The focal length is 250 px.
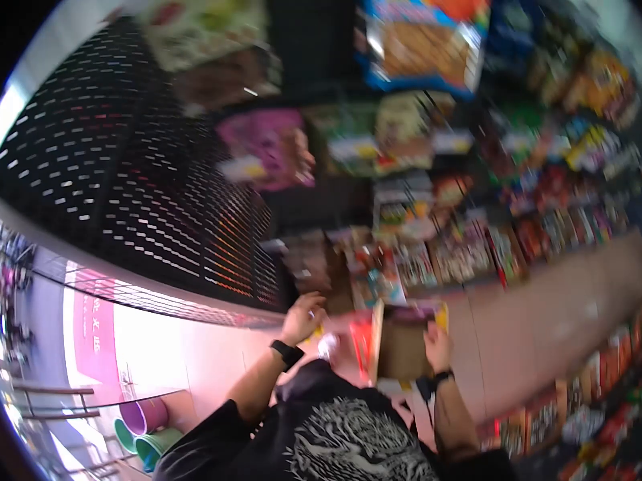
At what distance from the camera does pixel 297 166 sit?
0.603 m

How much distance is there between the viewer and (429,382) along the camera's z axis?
474mm

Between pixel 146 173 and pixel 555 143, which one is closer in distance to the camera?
pixel 146 173

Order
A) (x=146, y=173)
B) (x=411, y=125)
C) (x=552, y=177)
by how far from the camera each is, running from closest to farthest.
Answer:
(x=146, y=173), (x=411, y=125), (x=552, y=177)

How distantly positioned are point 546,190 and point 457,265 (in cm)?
72.2

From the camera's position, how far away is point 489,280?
1.277m

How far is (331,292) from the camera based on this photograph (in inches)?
49.39

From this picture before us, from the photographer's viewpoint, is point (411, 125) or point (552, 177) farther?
point (552, 177)

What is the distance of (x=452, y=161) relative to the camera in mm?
644

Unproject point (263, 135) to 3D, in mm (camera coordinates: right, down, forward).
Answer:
(-124, -220, 475)

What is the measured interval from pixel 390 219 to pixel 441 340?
0.403 m

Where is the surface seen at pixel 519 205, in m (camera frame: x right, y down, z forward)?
(0.859, -0.161, 0.808)

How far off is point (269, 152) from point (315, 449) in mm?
555

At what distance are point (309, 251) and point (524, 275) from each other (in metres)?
1.490

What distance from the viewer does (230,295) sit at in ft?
2.017

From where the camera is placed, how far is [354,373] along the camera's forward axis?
1.253 meters

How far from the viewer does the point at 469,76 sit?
253 mm

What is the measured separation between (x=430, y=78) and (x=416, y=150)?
0.294 metres

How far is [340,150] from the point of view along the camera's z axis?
0.347 m

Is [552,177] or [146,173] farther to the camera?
[552,177]

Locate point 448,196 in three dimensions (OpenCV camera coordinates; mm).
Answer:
(442, -156, 767)

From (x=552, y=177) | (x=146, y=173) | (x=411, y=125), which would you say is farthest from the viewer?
(x=552, y=177)

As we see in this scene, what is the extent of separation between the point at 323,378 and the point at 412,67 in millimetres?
671
